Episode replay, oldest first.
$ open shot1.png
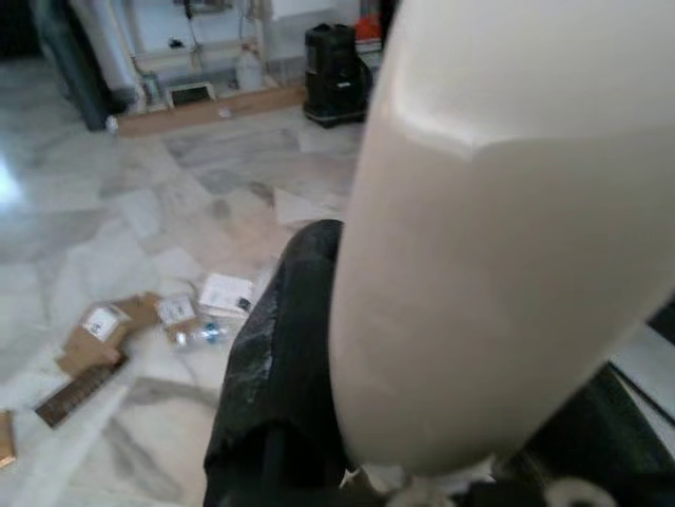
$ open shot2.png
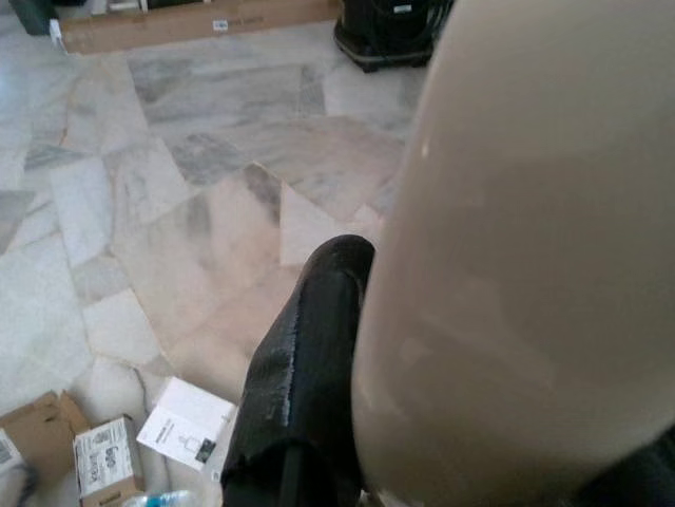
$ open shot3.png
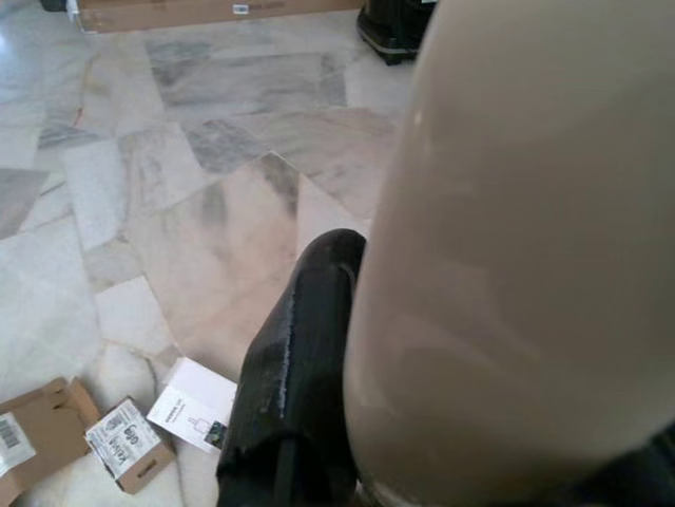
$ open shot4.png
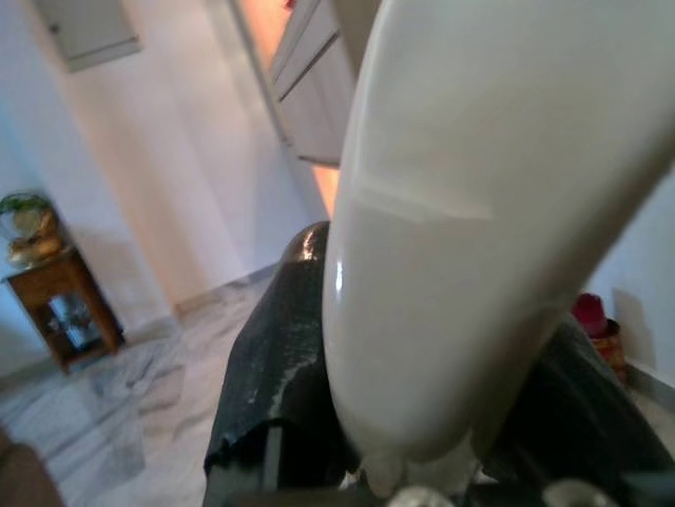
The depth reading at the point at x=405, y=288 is 6.1 centimetres.
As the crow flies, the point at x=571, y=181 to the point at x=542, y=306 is 1.7 centimetres.
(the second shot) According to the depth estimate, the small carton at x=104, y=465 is 64.2 centimetres from the camera.
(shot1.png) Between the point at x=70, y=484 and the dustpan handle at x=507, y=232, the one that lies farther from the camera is the point at x=70, y=484.
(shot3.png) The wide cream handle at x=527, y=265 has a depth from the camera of 5.5 centimetres.
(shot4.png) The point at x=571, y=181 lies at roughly 5.2 centimetres from the camera.
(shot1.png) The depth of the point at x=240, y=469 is 7.2 centimetres.
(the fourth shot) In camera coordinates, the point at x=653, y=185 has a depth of 5.4 centimetres.
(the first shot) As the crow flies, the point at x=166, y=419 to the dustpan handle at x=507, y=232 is 98.0 centimetres.
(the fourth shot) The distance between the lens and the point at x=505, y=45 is 5.0 centimetres.
